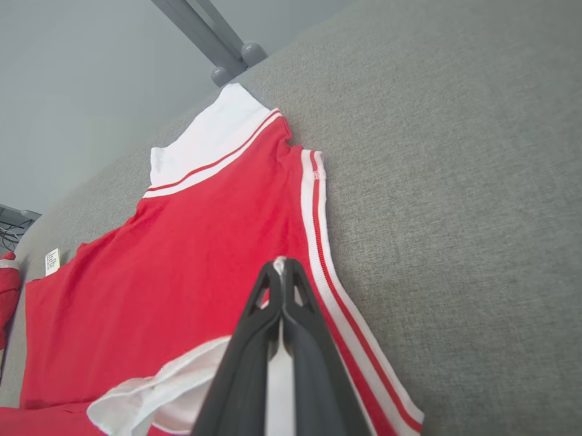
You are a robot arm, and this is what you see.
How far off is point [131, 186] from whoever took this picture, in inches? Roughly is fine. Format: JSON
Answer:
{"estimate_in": 13}
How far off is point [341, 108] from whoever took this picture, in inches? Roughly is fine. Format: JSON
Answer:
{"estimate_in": 8}
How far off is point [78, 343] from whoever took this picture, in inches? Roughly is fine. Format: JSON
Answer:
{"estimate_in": 10}
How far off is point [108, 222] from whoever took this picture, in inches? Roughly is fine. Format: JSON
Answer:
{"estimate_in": 13}
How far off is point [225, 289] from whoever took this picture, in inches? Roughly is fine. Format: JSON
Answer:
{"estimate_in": 8}
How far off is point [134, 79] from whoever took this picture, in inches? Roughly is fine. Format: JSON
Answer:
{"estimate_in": 23}
